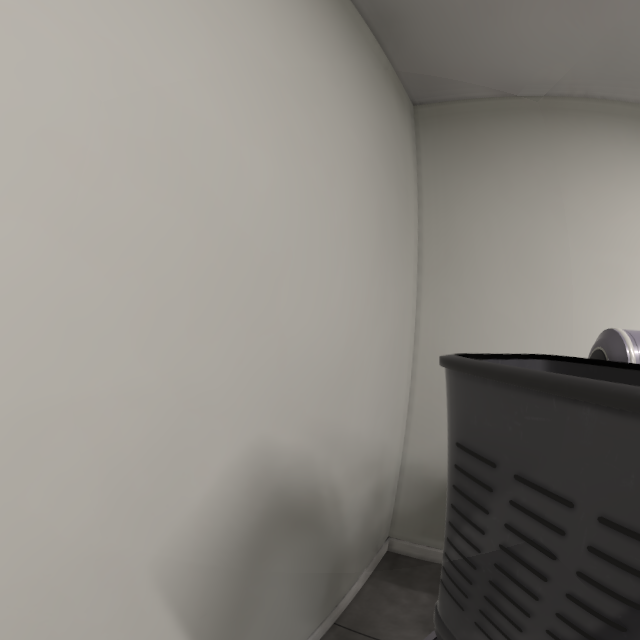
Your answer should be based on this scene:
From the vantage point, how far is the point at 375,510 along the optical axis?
125.9 centimetres

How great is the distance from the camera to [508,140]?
1283mm

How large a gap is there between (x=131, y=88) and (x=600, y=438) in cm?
60.9

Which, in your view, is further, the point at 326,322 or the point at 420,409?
the point at 420,409

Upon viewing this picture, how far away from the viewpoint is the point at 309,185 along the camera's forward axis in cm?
69.1

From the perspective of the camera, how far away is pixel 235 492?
529 mm

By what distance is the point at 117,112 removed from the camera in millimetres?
298

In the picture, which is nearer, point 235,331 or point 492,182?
point 235,331

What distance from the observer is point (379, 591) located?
1.169m

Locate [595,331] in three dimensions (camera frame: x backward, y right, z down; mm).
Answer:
(-1079, 1239, 52)

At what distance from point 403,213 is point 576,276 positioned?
34.10 inches

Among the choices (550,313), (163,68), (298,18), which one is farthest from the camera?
(550,313)

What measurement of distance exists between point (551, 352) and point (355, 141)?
1206mm

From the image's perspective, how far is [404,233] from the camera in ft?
4.384

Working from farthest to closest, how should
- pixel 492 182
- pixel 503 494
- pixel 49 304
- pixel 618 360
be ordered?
pixel 492 182 → pixel 618 360 → pixel 49 304 → pixel 503 494

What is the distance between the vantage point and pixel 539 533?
18.0 cm

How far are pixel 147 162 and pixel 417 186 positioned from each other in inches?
58.61

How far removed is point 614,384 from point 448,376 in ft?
0.646

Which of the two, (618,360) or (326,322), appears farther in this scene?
(326,322)

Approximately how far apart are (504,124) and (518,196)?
0.434 m

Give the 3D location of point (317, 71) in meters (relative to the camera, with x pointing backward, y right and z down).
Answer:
(-0.684, -0.007, -0.664)

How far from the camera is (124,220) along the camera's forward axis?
340mm

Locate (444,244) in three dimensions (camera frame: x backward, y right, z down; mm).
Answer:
(-1473, 611, -370)
